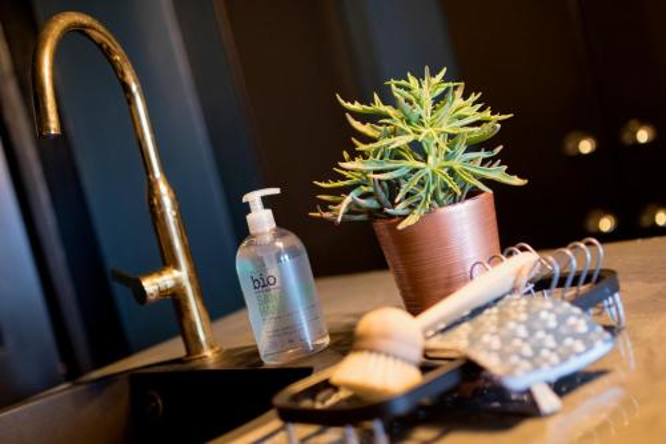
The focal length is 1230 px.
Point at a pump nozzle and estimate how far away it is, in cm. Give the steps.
Position in the image: (259, 211)
Edges: (259, 232), (260, 190)
Size in the image = √((260 − 259)² + (232 − 190)²) = 42 px
Actual size ≈ 5.0 cm
Distance from the camera = focal length × actual size ÷ size in the image = 1230 × 5.0 ÷ 42 = 146.4 cm
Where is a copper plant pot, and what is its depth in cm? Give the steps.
Position in the image: (438, 250)
Edges: (396, 279), (494, 211)
Size in the image = √((494 − 396)² + (279 − 211)²) = 119 px
Actual size ≈ 13.2 cm
Distance from the camera = focal length × actual size ÷ size in the image = 1230 × 13.2 ÷ 119 = 136.4 cm
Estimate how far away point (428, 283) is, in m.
1.358
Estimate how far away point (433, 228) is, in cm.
134.3
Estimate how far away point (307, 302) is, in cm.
143.2
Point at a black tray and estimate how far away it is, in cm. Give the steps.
Position in the image: (433, 384)
Edges: (287, 422), (617, 288)
Size in the image = √((617 − 287)² + (422 − 288)²) = 356 px
Actual size ≈ 30.6 cm
Distance from the camera = focal length × actual size ÷ size in the image = 1230 × 30.6 ÷ 356 = 105.7 cm
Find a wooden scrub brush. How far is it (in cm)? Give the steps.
Position in the image: (408, 332)
Edges: (338, 386), (536, 255)
Size in the image = √((536 − 338)² + (386 − 255)²) = 237 px
Actual size ≈ 20.5 cm
Distance from the camera = focal length × actual size ÷ size in the image = 1230 × 20.5 ÷ 237 = 106.4 cm
